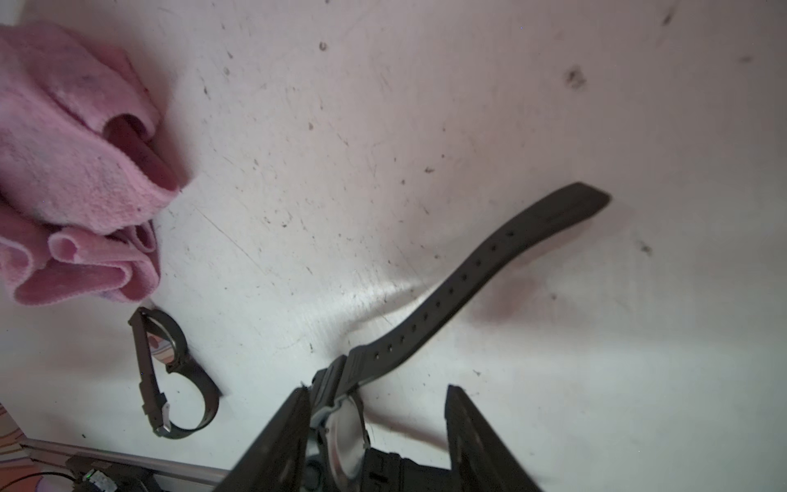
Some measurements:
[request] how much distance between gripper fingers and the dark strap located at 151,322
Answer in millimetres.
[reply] 190 millimetres
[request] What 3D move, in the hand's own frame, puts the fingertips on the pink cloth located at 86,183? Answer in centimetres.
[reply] left: 14.8 centimetres / up: 5.3 centimetres / forward: 7.2 centimetres
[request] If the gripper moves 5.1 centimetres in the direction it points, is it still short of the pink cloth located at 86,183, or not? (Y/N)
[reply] Y
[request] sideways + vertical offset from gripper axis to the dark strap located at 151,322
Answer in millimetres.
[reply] left: 163 millimetres / down: 44 millimetres
